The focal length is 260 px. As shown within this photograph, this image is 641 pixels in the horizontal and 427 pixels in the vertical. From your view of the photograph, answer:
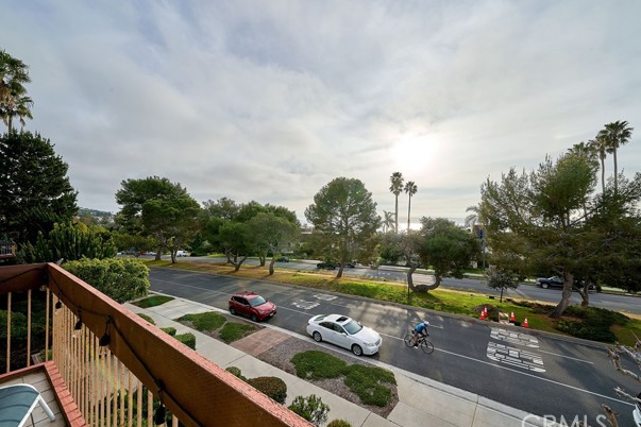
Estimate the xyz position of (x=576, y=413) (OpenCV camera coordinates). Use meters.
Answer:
(8.26, 6.48, 8.72)

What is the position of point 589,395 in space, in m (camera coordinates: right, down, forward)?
(9.68, 6.58, 9.75)

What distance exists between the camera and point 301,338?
1320cm

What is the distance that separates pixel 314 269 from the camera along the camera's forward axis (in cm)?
4128

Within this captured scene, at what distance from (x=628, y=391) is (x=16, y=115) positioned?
44610mm

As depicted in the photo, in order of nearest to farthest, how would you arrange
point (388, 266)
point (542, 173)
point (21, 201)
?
point (542, 173)
point (21, 201)
point (388, 266)

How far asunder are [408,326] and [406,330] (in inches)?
30.1

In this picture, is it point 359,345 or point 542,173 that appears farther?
point 542,173

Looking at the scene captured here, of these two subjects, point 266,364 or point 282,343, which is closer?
point 266,364

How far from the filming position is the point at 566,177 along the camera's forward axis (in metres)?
16.4

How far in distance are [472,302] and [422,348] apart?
36.1ft

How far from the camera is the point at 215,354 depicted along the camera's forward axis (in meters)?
11.0

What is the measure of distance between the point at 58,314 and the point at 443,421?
9603 mm

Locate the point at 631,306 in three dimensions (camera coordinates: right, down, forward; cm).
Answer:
(2702, 810, 2359)

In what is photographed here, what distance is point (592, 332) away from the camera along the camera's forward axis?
47.8 feet

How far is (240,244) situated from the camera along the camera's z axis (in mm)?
31221

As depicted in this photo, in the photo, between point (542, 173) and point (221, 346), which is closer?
point (221, 346)

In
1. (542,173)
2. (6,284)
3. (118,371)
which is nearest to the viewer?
(118,371)

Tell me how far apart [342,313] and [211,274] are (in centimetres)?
1995

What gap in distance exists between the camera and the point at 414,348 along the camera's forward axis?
497 inches

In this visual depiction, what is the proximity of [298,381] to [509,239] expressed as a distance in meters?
16.9

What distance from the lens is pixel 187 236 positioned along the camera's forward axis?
3817cm

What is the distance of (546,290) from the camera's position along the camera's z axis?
29629mm
